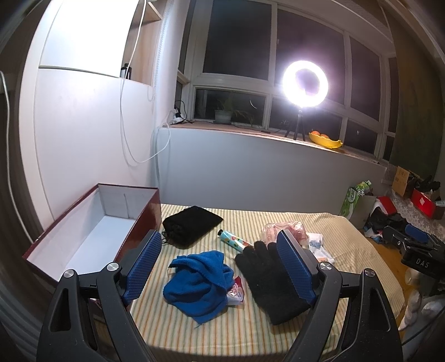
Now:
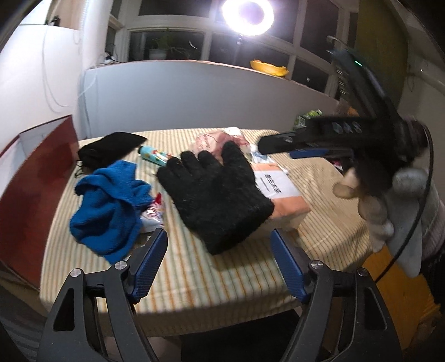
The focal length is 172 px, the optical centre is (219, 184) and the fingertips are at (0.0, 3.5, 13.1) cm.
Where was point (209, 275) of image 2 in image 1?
[267, 337]
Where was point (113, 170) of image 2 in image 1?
[208, 260]
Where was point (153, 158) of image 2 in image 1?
[232, 243]
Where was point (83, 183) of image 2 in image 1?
[181, 263]
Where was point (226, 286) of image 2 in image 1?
[277, 344]
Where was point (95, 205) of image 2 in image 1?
[193, 283]
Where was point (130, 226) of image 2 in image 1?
[219, 301]
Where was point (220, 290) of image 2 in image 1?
[273, 346]
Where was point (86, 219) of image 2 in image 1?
[184, 291]
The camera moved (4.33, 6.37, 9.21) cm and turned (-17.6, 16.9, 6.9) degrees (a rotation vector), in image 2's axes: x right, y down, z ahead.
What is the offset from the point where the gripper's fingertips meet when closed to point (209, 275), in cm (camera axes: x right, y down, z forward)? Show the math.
Same point in image 1: (267, 337)
Lens distortion: too large to triangulate
Depth by eye ≈ 15.8 cm
Right of the camera ≈ -1.0 cm
Down from the camera ≈ 9.3 cm
From the fingertips = (right, down, depth) - fingertips = (-1.0, 9.3, 15.8) - (0.0, 3.5, 13.1) = (-1.0, 5.8, 2.7) cm
Between the fingers? no
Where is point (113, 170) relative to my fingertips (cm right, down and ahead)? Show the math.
Same point in image 1: (208, 260)
Lens distortion: too large to triangulate
Depth by eye ≈ 17.3 cm
Right of the camera ≈ -12.5 cm
Down from the camera ≈ -1.7 cm
From the fingertips = (right, down, depth) - fingertips = (-12.5, -1.7, 17.3) - (0.0, 3.5, 13.1) = (-12.5, -5.2, 4.2) cm
Between the fingers? no
